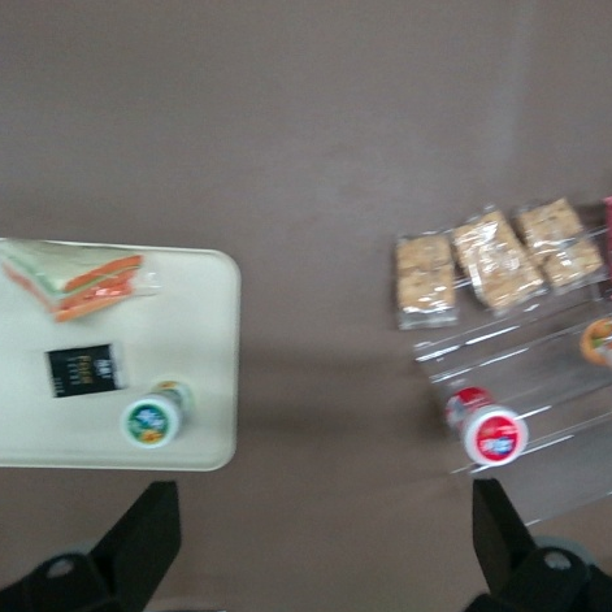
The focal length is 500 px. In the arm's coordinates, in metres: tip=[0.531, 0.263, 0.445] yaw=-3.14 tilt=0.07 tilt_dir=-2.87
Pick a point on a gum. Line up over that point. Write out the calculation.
Gum: at (151, 420)
Going straight down, the gripper lands at: (330, 316)
Offset right in the image ≈ -0.186 m
Offset up in the image ≈ -0.093 m
Image right, in the arm's axes = (cos(yaw), sin(yaw)) = (cos(-3.14), sin(-3.14)) = (-1.000, -0.002)
Image up, in the arm's axes = (-sin(yaw), cos(yaw)) = (0.002, -1.000)
Move = offset right · image right + offset up · image up = -0.186 · (-1.000, -0.002) + (-0.093) · (0.002, -1.000) = (0.186, 0.093) m
New position = tip + move = (0.531, 0.263) + (0.186, 0.093) = (0.717, 0.356) m
Length of the move = √(0.186² + 0.093²) = 0.208 m
Lined up to begin with (within 0.02 m)? 0.208 ≥ 0.02, so no
